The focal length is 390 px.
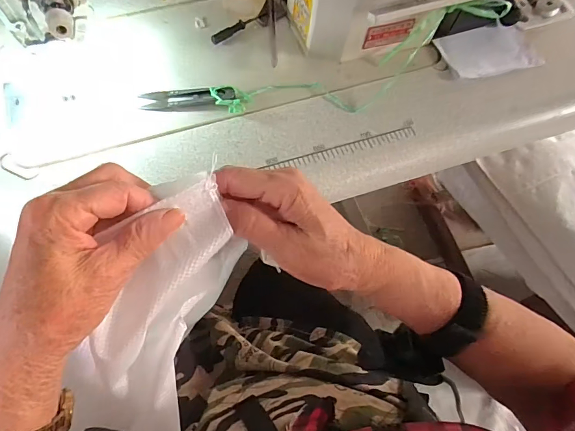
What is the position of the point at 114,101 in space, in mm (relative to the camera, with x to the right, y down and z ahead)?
(-180, -117, 394)

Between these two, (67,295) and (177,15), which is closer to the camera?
(67,295)

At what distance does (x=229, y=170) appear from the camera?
236mm

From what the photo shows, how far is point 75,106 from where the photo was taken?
0.385 m

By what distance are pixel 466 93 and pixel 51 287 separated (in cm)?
42.0

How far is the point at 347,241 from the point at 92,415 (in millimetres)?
234

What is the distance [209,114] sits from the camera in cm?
39.1

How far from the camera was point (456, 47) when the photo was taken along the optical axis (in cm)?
45.5

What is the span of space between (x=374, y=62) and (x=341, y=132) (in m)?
0.098

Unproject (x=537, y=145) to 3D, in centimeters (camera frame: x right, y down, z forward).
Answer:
(35.7, -9.9, 59.0)

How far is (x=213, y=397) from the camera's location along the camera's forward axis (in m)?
0.400

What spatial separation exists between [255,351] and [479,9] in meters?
0.426

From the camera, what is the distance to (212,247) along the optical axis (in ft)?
0.766

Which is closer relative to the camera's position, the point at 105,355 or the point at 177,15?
the point at 105,355

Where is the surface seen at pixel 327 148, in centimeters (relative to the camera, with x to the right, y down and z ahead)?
(3.8, -6.5, 38.8)

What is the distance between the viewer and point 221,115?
39.1 centimetres

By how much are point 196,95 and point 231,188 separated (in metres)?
0.201

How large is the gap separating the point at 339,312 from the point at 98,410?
321 millimetres

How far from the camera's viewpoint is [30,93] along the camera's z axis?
0.385 meters

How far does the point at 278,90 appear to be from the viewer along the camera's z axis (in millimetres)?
414

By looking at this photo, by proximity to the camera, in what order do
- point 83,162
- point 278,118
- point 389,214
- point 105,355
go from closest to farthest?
point 105,355, point 83,162, point 278,118, point 389,214

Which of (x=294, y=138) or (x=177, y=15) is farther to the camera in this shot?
(x=177, y=15)

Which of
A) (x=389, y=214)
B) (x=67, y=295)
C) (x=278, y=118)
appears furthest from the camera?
(x=389, y=214)
